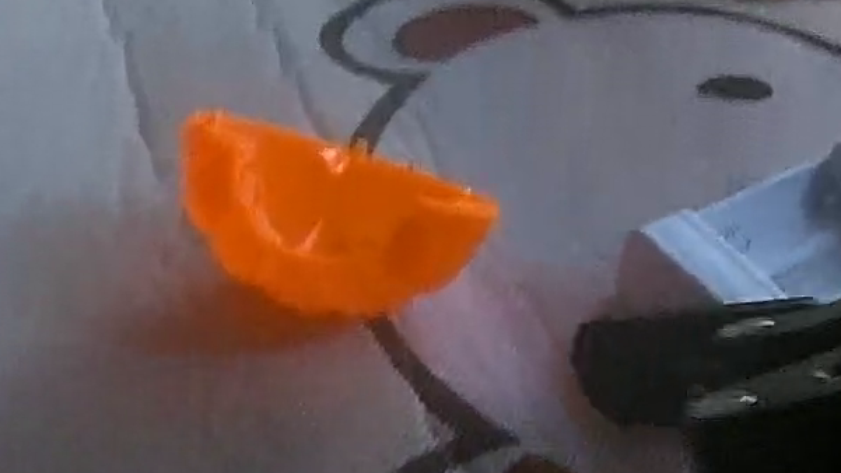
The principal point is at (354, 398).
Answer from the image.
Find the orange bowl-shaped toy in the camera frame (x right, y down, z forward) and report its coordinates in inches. (-0.1, -1.1, 7.4)
